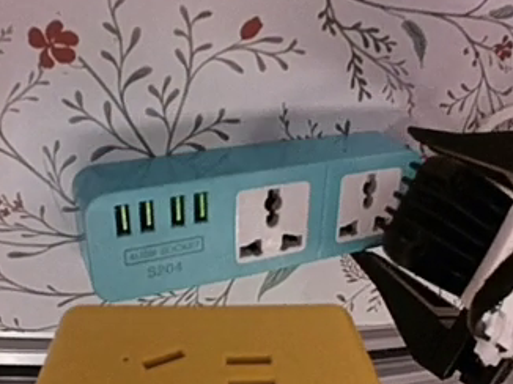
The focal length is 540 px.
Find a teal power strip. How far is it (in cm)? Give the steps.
Pixel: (238, 221)
Opposite edges: (242, 145), (260, 272)
Apparent size = √((260 - 242)² + (272 - 145)²) = 128 px
Physical size ≈ 5.6 cm
Distance from the camera = focal length × physical size / apparent size = 540 × 5.6 / 128 = 23.6 cm
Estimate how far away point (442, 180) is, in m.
0.140
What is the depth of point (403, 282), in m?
0.223
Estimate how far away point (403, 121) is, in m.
0.265
